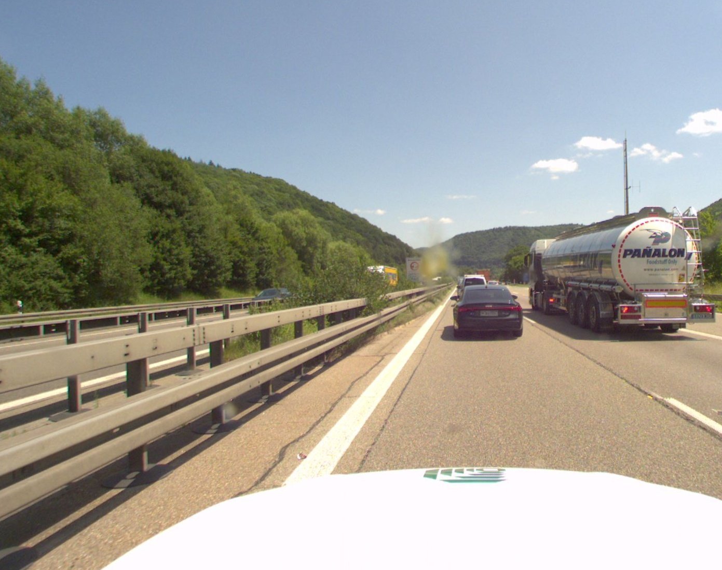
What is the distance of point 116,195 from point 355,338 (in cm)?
3386

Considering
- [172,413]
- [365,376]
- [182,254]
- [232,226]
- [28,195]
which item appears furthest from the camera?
[232,226]

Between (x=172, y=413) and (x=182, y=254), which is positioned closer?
(x=172, y=413)

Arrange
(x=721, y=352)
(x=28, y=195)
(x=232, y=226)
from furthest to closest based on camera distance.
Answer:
(x=232, y=226) > (x=28, y=195) > (x=721, y=352)

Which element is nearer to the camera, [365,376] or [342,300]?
[365,376]

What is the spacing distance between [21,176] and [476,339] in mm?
29740

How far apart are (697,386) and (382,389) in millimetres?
4456

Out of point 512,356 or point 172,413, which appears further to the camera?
point 512,356

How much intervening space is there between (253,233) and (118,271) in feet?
90.6

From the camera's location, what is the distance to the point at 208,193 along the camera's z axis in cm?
5569

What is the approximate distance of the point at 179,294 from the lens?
47.4 metres

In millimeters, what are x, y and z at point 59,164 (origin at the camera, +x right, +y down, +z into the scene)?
(-17770, -7293, 34805)

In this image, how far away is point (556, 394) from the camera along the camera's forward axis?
6.44 metres

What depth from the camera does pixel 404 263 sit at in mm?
41119

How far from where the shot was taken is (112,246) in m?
34.5

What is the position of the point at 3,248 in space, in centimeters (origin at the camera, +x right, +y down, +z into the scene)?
(-1823, -191, 3071)

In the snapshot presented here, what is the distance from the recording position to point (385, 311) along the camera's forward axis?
47.4ft

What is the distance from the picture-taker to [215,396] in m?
4.81

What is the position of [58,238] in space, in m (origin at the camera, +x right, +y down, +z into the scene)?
(-16.81, -2.68, 32.90)

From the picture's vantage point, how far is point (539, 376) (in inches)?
301

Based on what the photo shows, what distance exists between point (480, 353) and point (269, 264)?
56.4 metres

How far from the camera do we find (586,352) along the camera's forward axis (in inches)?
391

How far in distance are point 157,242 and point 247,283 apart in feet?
54.5
